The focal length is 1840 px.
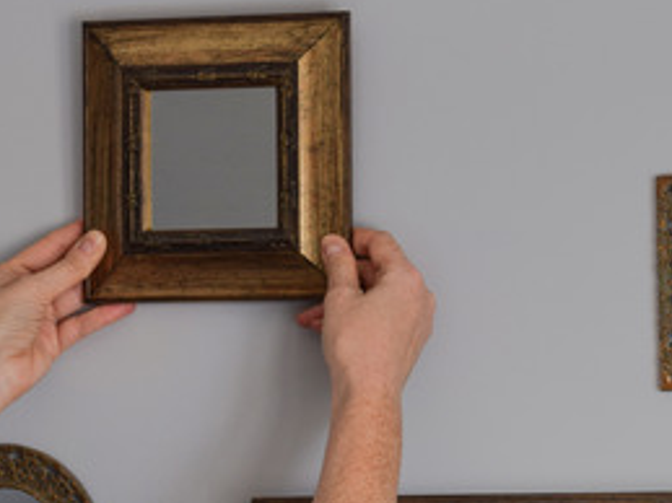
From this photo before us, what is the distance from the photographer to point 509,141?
1.78m

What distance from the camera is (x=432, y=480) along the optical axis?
1.78 m

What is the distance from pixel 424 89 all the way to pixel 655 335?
328mm

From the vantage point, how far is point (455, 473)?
178cm

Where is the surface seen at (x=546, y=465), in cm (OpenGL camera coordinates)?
(20, -21, -176)

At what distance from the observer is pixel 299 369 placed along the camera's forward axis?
1.82 meters

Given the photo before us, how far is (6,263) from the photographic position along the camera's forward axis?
186cm

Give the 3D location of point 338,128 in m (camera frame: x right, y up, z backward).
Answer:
(0.00, 0.12, -1.79)

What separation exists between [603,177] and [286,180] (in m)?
0.31

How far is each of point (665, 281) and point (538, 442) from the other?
20 cm

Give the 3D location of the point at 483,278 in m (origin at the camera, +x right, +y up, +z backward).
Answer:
(0.14, -0.03, -1.78)

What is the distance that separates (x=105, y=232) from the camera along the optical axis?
1.85m

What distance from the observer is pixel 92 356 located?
1.88 metres

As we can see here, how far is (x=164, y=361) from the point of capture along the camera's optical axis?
1.86m

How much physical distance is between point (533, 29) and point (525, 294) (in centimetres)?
26

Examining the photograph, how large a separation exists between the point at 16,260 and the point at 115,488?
250 mm

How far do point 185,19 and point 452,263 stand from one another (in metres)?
0.36

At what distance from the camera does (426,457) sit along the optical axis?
1787 millimetres
